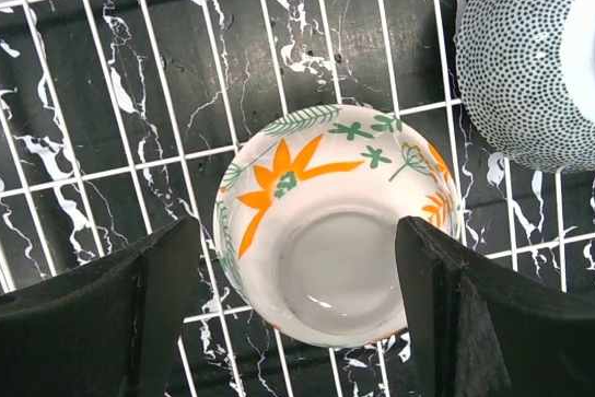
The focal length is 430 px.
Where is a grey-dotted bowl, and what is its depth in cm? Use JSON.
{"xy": [564, 34], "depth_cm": 15.8}
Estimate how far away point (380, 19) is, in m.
0.241
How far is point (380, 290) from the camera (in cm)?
16.2
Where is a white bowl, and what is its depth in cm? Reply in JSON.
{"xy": [314, 196], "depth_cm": 15.9}
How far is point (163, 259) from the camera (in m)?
0.113
